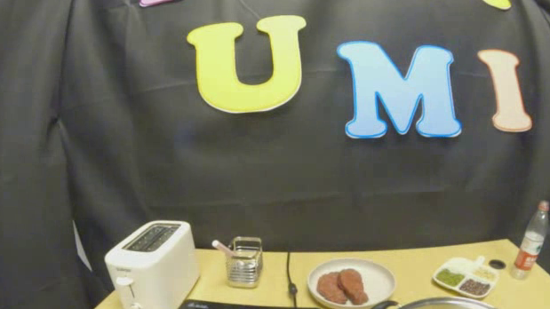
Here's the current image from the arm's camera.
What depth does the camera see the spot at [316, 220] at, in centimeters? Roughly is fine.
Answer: About 84 cm.
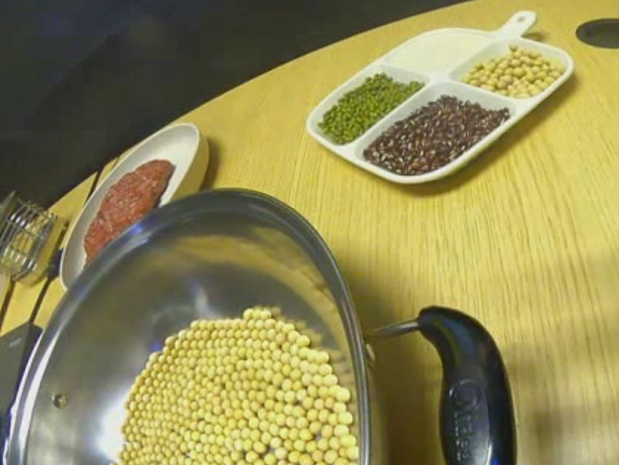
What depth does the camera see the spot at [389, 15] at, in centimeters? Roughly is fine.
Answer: About 47 cm.
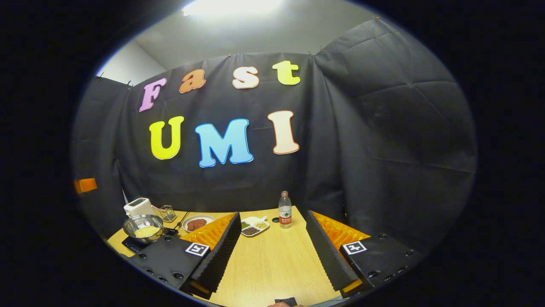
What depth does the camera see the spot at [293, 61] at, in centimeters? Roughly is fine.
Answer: About 82 cm.
